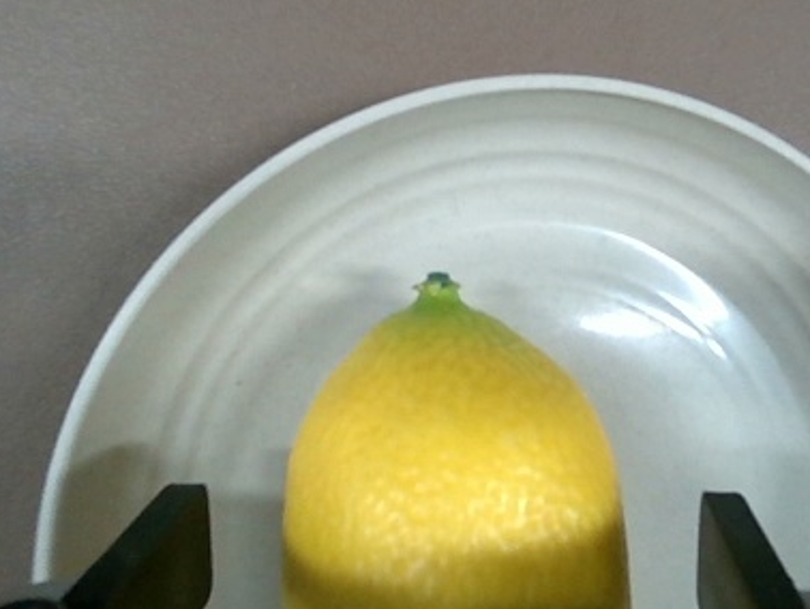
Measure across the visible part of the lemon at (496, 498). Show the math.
Actual size ≈ 5.5 cm
Opposite edges: (283, 498), (620, 498)
Size in the image = 620 − 283 = 337 px
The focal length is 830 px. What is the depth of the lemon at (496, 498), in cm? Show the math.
Distance = focal length × actual size / size in the image = 830 × 5.5 / 337 = 13.5 cm
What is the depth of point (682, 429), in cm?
18.4
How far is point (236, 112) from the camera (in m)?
0.180
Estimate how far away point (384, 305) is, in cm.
17.4
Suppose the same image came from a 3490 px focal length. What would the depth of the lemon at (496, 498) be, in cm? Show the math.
Distance = focal length × actual size / size in the image = 3490 × 5.5 / 337 = 57.0 cm
